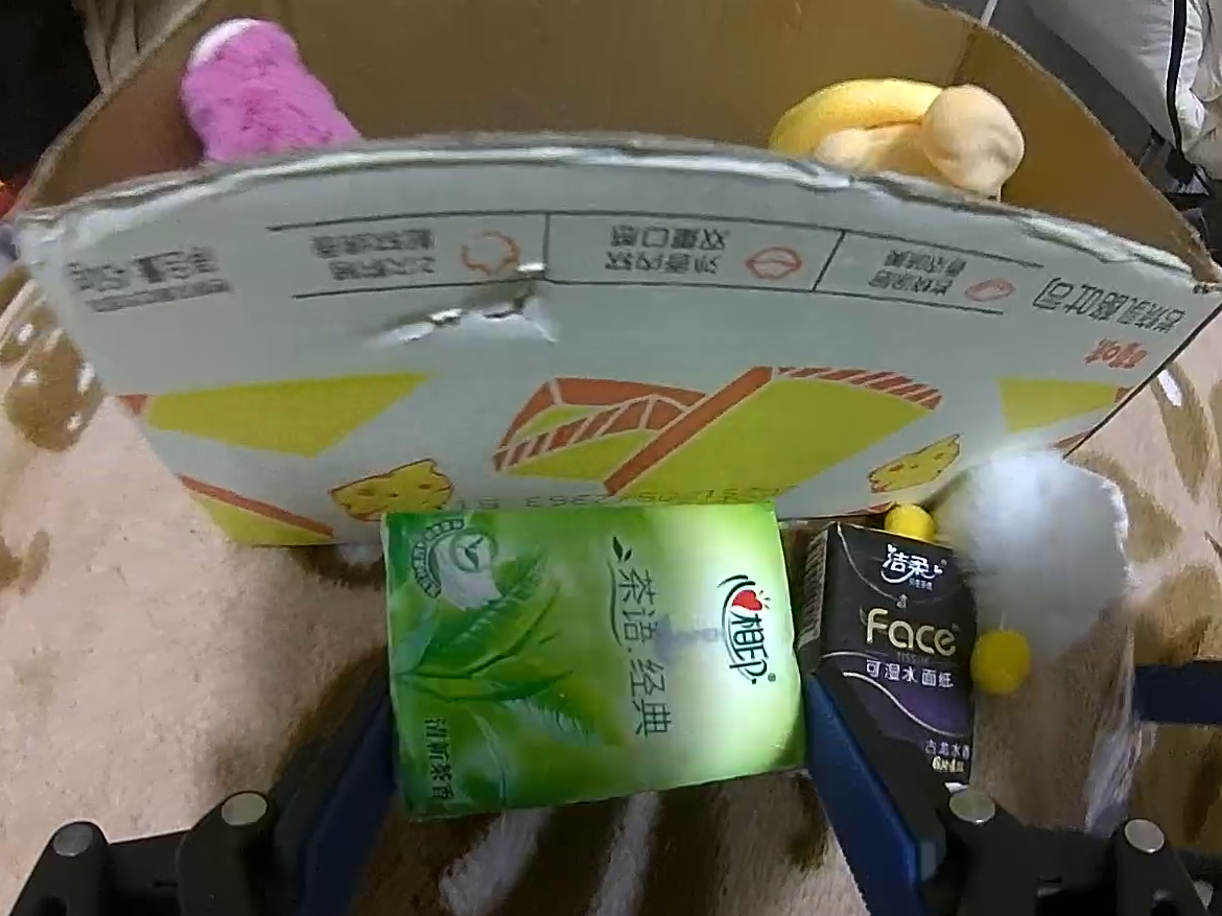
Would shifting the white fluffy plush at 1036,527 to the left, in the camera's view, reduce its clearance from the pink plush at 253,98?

Yes.

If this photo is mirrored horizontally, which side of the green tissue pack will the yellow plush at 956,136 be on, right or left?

Left.

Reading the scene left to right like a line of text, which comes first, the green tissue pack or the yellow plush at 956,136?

The green tissue pack.

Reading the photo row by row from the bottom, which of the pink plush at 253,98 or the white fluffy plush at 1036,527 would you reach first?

The white fluffy plush.

